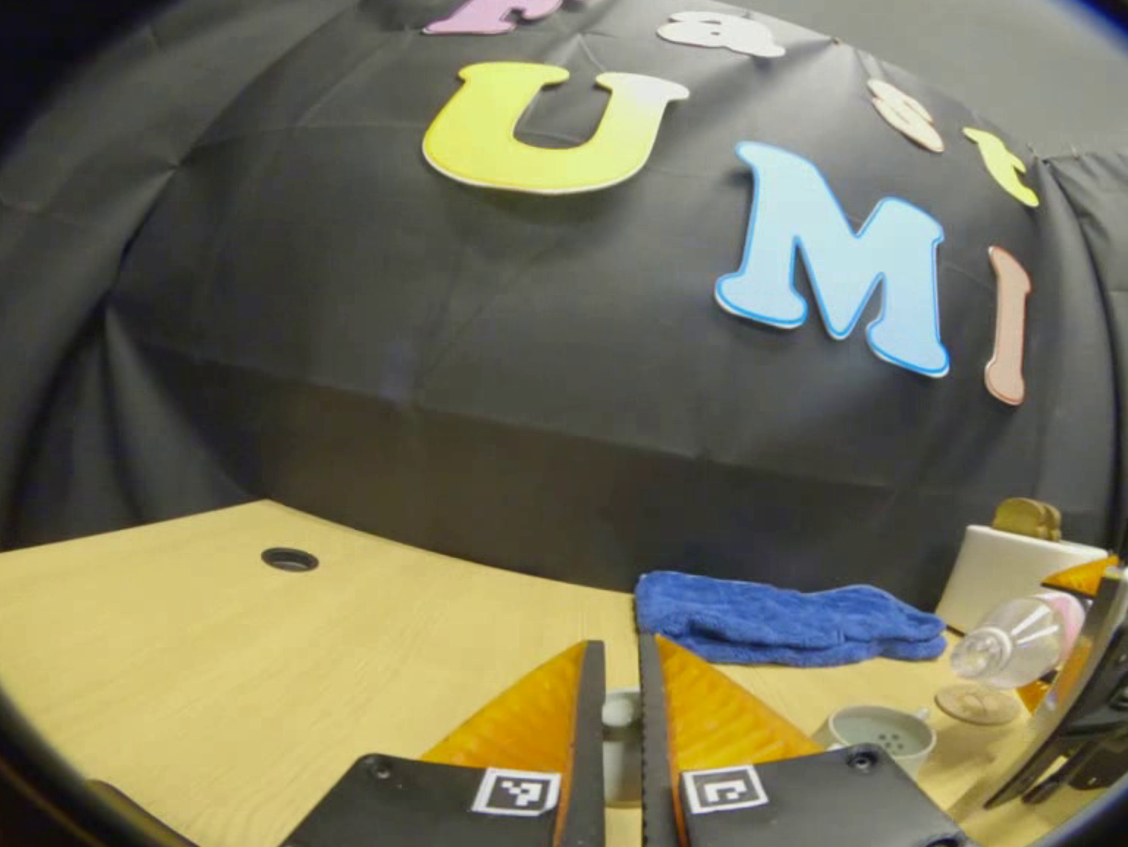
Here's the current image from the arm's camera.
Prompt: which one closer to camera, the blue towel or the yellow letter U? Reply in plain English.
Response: Between the blue towel and the yellow letter U, the one more in the foreground is the blue towel.

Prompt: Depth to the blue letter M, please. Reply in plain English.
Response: The distance between the lens and the blue letter M is 0.548 m.

